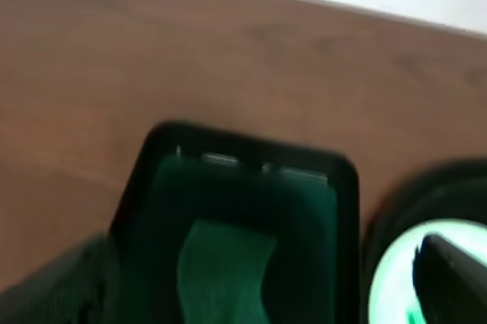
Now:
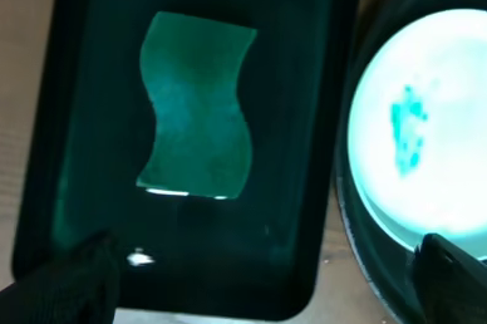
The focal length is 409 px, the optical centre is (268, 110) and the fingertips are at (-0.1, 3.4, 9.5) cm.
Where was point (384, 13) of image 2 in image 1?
[380, 230]
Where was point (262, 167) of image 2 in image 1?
out of view
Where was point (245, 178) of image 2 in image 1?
out of view
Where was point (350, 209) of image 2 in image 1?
out of view
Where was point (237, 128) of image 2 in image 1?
out of view
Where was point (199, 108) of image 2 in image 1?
[228, 307]
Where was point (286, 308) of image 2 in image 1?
out of view
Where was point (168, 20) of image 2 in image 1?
[204, 227]
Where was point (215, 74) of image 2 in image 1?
[242, 274]
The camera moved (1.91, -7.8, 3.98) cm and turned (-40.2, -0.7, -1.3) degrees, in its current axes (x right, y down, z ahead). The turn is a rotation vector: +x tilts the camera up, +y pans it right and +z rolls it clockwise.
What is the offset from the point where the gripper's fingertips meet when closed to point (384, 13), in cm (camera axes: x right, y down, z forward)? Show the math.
In image 1: (380, 230)
Lens distortion: small
Without the rotation = (380, 230) rotated by (40.2, 0.7, 1.3) degrees = (392, -68)
Shift in y = -68 − 13 = -81 px
Pixels from centre = -68 − 110 = -178 px
Depth = (focal length × move down − pixels from centre × move ahead) ÷ shift = (409 × (-7.8) − (-178) × 3.98) ÷ (-81) = (-3190.2 − (-708.44)) ÷ (-81) = -2481.76 ÷ (-81) = 30.6 cm
Right of the camera = (x − centre x) × depth ÷ focal length = (384 − 268) × 30.6 ÷ 409 = 8.7 cm
Down from the camera = (y − centre y) × depth ÷ focal length = (13 − 110) × 30.6 ÷ 409 = -7.3 cm
From the fingertips = (right, down, depth) − fingertips = (8.7, -7.3, 30.6) − (-0.1, 3.4, 9.5) = (8.8, -10.7, 21.1) cm
Is that point where the fingertips would close? no
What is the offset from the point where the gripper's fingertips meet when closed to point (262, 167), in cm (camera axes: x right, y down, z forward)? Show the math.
In image 1: out of view, so can't triangulate
Depth by eye ≈ 29.8 cm
Right of the camera = (x − centre x) × depth ÷ focal length = (262 − 268) × 29.8 ÷ 409 = -0.4 cm
Down from the camera = (y − centre y) × depth ÷ focal length = (167 − 110) × 29.8 ÷ 409 = 4.2 cm
From the fingertips = (right, down, depth) − fingertips = (-0.4, 4.2, 29.8) − (-0.1, 3.4, 9.5) = (-0.3, 0.8, 20.3) cm
Is that point where the fingertips would close? no
